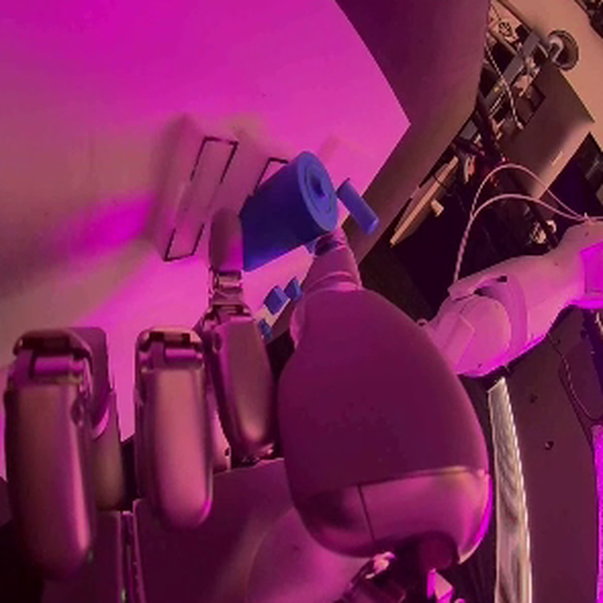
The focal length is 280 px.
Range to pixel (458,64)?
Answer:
10.7in
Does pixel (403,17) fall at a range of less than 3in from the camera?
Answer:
no
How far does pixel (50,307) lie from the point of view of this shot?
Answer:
3.5in
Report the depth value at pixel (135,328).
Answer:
6.0in
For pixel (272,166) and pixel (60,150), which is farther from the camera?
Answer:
pixel (272,166)
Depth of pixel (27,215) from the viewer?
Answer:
2.3in
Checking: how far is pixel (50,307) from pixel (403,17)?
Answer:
9.4in
